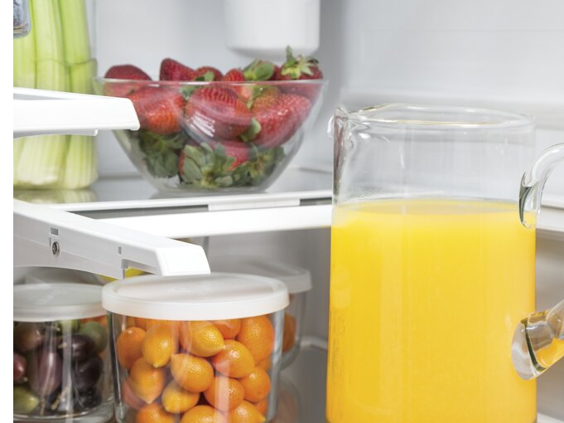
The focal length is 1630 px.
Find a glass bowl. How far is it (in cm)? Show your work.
Pixel: (214, 131)
Endpoints: (115, 134), (309, 126)
Apparent span = sqrt((309 - 115)^2 + (134 - 126)^2) = 194 px
Actual span ≈ 14.9 cm
Depth = focal length * actual span / apparent span = 1630 * 14.9 / 194 = 125.2 cm
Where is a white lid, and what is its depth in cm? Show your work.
Pixel: (195, 296)
Endpoints: (102, 298), (287, 296)
Apparent span = sqrt((287 - 102)^2 + (298 - 296)^2) = 185 px
Actual span ≈ 13.5 cm
Depth = focal length * actual span / apparent span = 1630 * 13.5 / 185 = 118.9 cm
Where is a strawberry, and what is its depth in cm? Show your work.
Pixel: (216, 113)
Endpoints: (185, 108), (251, 120)
Apparent span = sqrt((251 - 185)^2 + (120 - 108)^2) = 67 px
Actual span ≈ 5.1 cm
Depth = focal length * actual span / apparent span = 1630 * 5.1 / 67 = 124.1 cm
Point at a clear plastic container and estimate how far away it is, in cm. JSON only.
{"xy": [195, 357], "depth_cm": 116.1}
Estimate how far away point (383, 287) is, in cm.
109.4
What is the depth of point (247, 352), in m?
1.179
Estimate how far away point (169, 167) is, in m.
1.262
